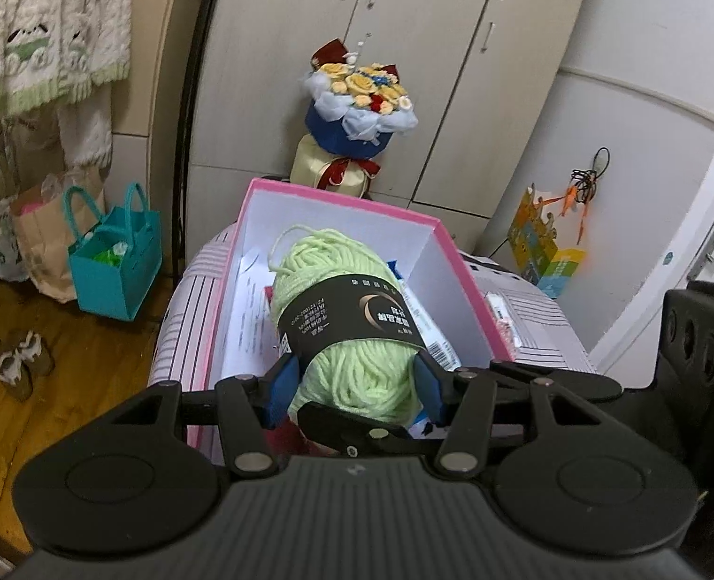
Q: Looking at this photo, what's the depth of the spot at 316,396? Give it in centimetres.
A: Roughly 15.0 centimeters.
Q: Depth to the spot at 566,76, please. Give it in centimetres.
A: Roughly 87.4 centimeters.
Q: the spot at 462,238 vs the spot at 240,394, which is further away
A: The spot at 462,238.
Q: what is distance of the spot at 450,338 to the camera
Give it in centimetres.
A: Roughly 31.8 centimeters.
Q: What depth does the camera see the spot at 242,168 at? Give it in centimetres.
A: Roughly 93.2 centimeters.
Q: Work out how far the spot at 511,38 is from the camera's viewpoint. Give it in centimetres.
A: Roughly 78.1 centimeters.
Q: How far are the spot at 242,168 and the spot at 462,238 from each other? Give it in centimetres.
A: Roughly 82.0 centimeters.
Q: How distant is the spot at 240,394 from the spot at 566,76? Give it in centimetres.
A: Roughly 132.0 centimeters.
